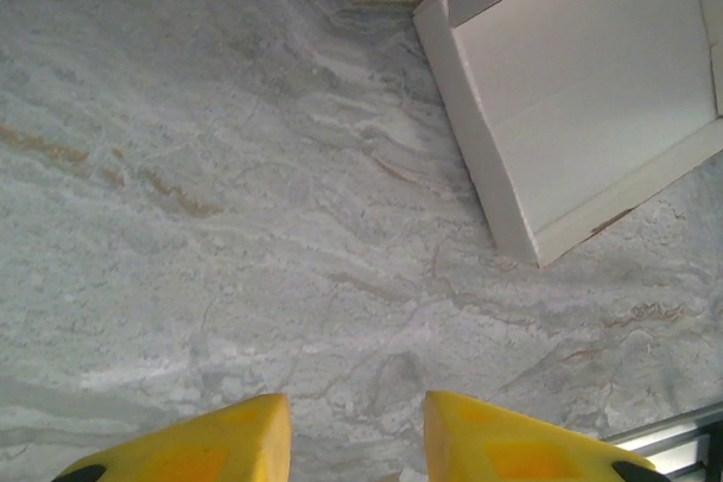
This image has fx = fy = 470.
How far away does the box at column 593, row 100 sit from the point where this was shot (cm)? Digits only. 26.6
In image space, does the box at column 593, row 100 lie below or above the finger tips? above
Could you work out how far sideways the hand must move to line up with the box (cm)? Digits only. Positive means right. +13.7
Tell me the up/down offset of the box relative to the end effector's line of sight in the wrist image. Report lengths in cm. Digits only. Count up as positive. +3.1
